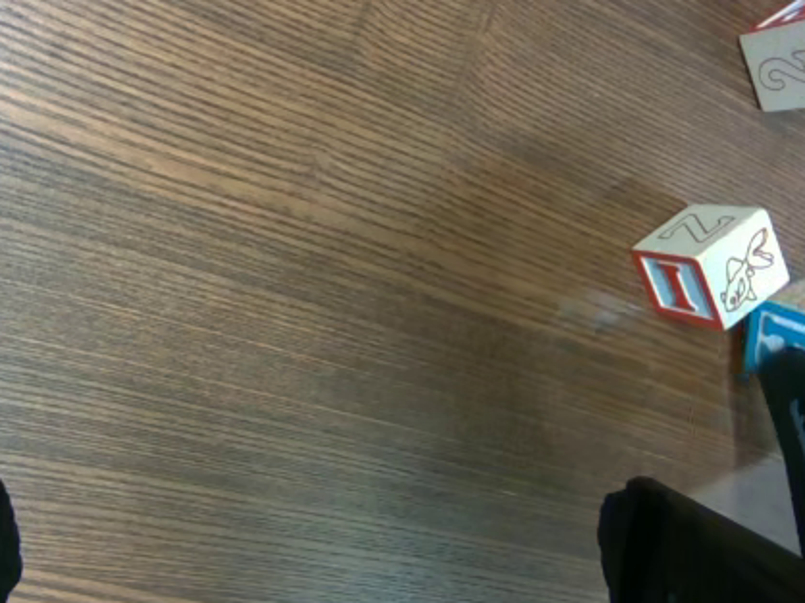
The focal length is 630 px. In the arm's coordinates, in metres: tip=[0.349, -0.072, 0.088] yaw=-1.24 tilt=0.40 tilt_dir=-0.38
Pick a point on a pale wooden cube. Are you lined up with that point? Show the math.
Pale wooden cube: pixel (709, 259)
Going straight down, the gripper lands at: (227, 352)
Offset right in the picture: about 0.150 m
Offset up in the picture: about 0.029 m
Picture right, in the arm's axes = (cos(yaw), sin(yaw)) = (cos(-1.24), sin(-1.24)) = (0.325, -0.946)
Picture up, in the arm's axes = (-sin(yaw), cos(yaw)) = (0.946, 0.325)
Move = offset right * picture right + offset up * picture up = 0.150 * (0.325, -0.946) + 0.029 * (0.946, 0.325) = (0.076, -0.132) m
Goal = tip + move = (0.349, -0.072) + (0.076, -0.132) = (0.425, -0.204) m
Length of the move = sqrt(0.076^2 + (-0.132)^2) = 0.152 m
Lined up (within 0.02 m)? 0.152 >= 0.02, so no
